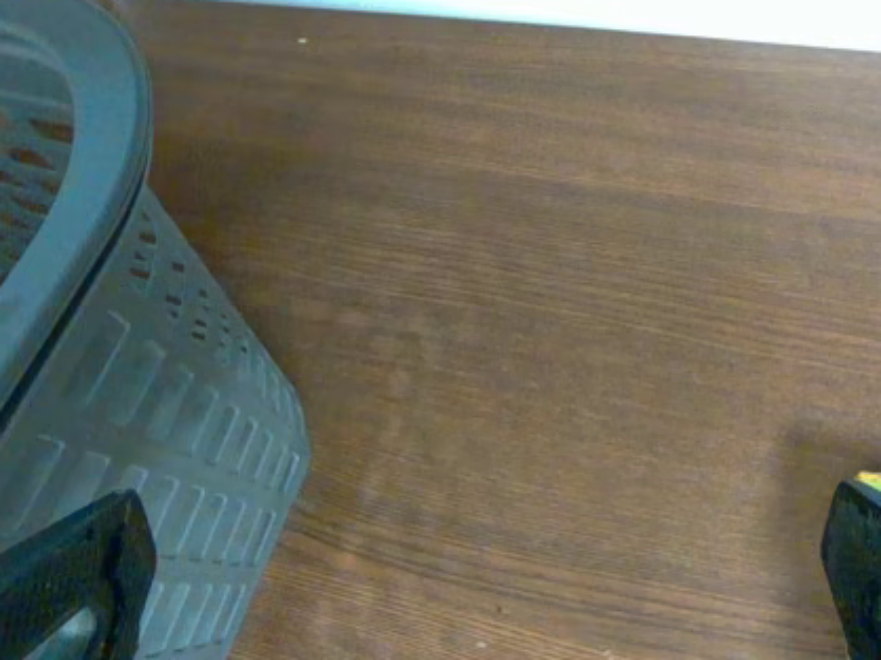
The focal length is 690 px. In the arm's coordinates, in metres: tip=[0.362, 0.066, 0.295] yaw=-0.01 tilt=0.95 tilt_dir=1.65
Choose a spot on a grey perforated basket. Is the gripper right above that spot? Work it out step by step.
Grey perforated basket: at (38, 351)
Going straight down, the gripper lands at: (561, 612)
Offset right in the picture: about -0.103 m
Offset up in the picture: about 0.042 m
Picture right, in the arm's axes = (cos(yaw), sin(yaw)) = (cos(-0.01), sin(-0.01)) = (1.000, -0.010)
Picture up, in the arm's axes = (-sin(yaw), cos(yaw)) = (0.010, 1.000)
Move = offset right * picture right + offset up * picture up = -0.103 * (1.000, -0.010) + 0.042 * (0.010, 1.000) = (-0.103, 0.043) m
New position = tip + move = (0.362, 0.066) + (-0.103, 0.043) = (0.259, 0.109) m
Distance to move = sqrt((-0.103)^2 + 0.043^2) = 0.112 m
Lined up (within 0.02 m)? 0.112 >= 0.02, so no
